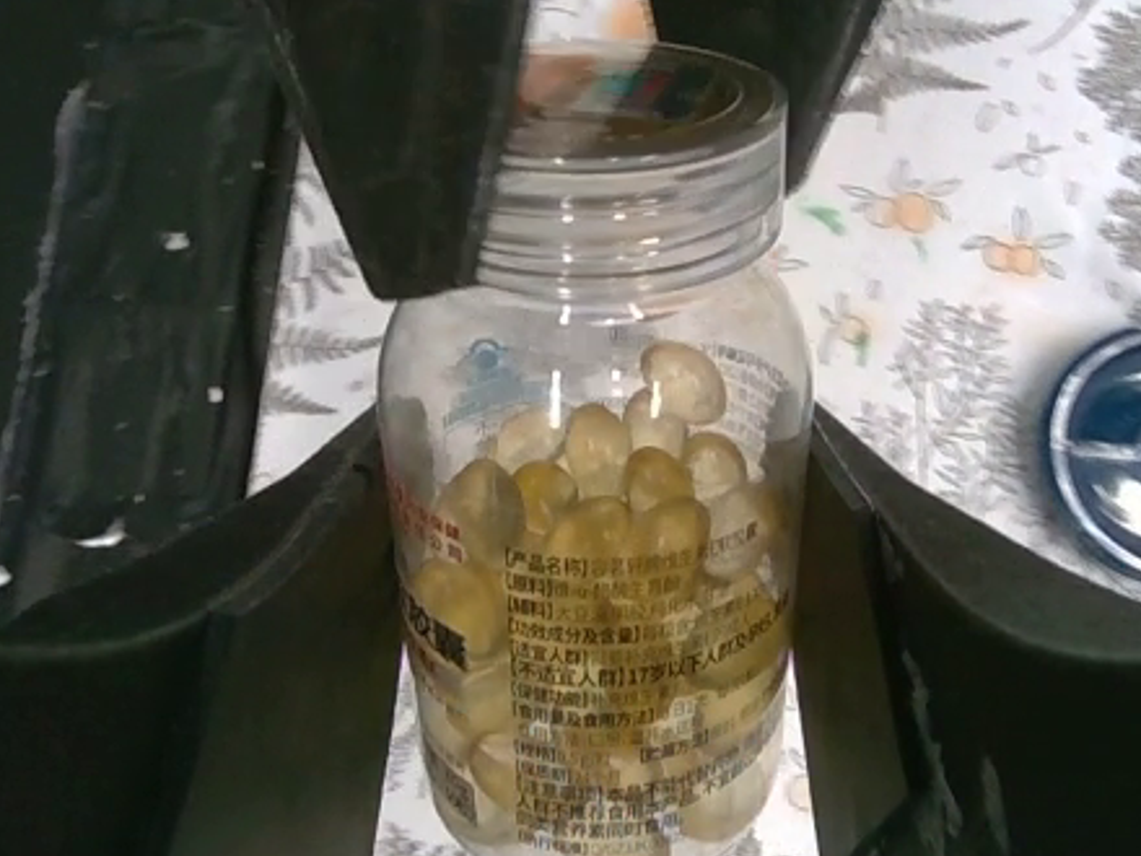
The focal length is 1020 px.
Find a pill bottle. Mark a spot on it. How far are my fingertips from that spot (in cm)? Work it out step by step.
Where the fingertips would meet: pixel (603, 420), depth ≈ 14.9 cm
Pill bottle: pixel (597, 408), depth ≈ 10.0 cm
Forward = object depth − fingertip depth = 10.0 − 14.9 = -4.9 cm
Right of the fingertips ≈ 0.0 cm
Down from the fingertips ≈ -0.7 cm
Total distance = √(forward² + right² + down²) = √((-4.9)² + 0.0² + (-0.7)²) = 4.9 cm
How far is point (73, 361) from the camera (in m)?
0.317
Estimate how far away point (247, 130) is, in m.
0.335
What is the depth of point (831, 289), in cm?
31.4
